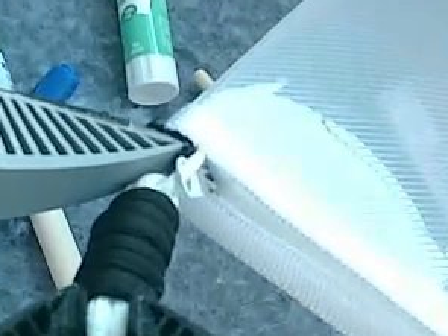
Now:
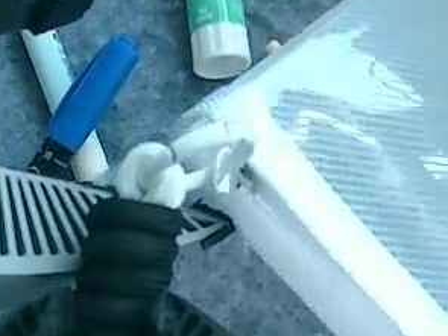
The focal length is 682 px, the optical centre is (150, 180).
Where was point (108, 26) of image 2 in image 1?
[51, 57]
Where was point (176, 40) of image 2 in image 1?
[113, 71]
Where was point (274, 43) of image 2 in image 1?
[201, 73]
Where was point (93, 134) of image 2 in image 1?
hidden
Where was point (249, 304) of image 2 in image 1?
[177, 304]
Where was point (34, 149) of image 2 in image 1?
out of view
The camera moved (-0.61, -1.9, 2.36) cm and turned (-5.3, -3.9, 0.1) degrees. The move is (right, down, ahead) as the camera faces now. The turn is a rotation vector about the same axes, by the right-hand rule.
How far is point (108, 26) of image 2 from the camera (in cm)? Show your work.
Same point in image 1: (51, 57)
Lens distortion: small
Without the rotation = (51, 57) rotated by (5.3, 3.9, -0.1) degrees = (96, -8)
Shift in y = -8 − 26 = -34 px
Pixels from centre = -8 − 180 = -188 px
Depth = (focal length × move down − pixels from centre × move ahead) ÷ shift = (682 × (-1.9) − (-188) × 2.36) ÷ (-34) = (-1295.8 − (-443.68)) ÷ (-34) = -852.12 ÷ (-34) = 25.1 cm
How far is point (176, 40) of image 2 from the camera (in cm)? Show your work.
Same point in image 1: (113, 71)
Lens distortion: small
Without the rotation = (113, 71) rotated by (5.3, 3.9, -0.1) degrees = (159, 5)
Shift in y = 5 − 40 = -35 px
Pixels from centre = 5 − 180 = -175 px
Depth = (focal length × move down − pixels from centre × move ahead) ÷ shift = (682 × (-1.9) − (-175) × 2.36) ÷ (-35) = (-1295.8 − (-413)) ÷ (-35) = -882.8 ÷ (-35) = 25.2 cm
